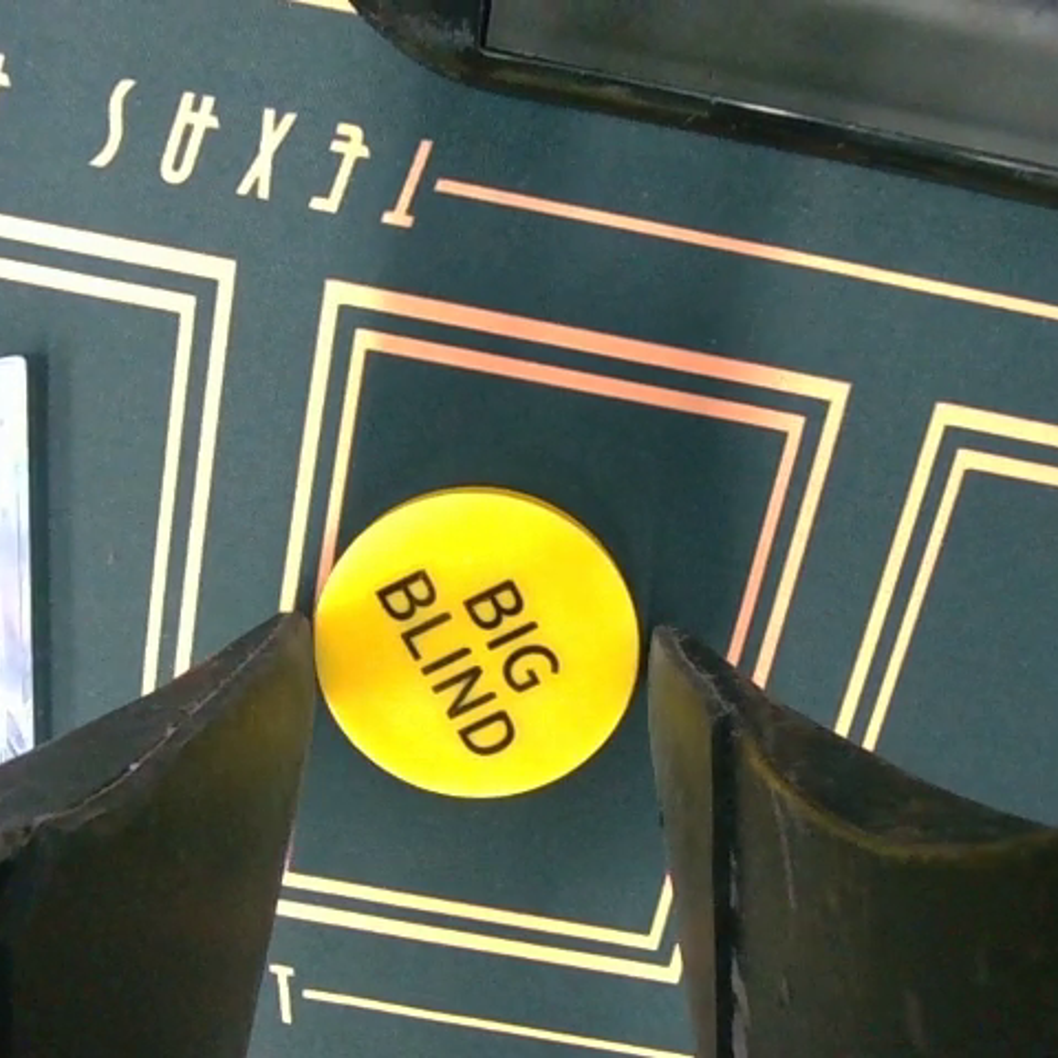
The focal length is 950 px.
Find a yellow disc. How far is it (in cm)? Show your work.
Position in the image: (474, 607)
Endpoints: (476, 488), (476, 796)
Apparent span = 796 − 488 = 308 px
True span ≈ 4.9 cm
Distance = focal length × true span / apparent span = 950 × 4.9 / 308 = 15.1 cm
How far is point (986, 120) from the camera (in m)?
0.11
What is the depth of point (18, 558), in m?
0.14
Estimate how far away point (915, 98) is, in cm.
11.1
